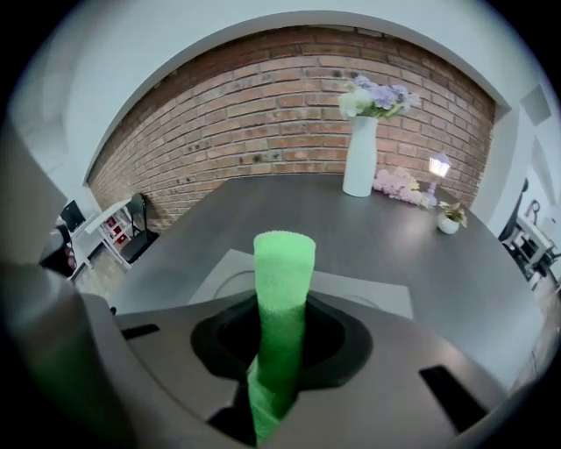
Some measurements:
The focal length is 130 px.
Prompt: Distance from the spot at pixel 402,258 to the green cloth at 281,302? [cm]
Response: around 24.9cm

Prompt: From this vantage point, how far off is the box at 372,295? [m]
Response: around 0.114m

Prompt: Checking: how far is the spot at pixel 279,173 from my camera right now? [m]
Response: around 0.630m

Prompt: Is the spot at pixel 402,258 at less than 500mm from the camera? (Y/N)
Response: Y

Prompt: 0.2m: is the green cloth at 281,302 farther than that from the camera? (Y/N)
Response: N

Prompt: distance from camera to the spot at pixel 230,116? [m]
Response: around 0.488m

